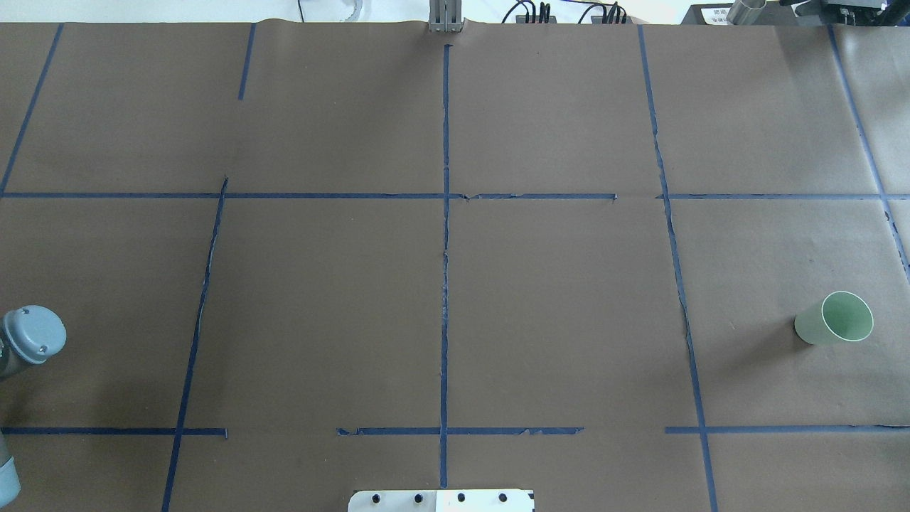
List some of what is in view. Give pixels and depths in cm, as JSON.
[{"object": "aluminium frame post", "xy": [444, 16], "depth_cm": 99.2}, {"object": "small metal cup", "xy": [742, 13], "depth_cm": 107.7}]
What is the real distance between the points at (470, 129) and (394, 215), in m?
0.23
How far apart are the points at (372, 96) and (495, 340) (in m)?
0.54
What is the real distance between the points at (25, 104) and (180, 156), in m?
0.34
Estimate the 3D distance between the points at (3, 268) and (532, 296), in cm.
89.8
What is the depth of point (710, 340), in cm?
80.9
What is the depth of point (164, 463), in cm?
73.4
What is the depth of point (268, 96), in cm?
96.8
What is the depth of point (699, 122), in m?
0.96
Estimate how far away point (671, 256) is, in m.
0.86
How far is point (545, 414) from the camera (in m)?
0.76
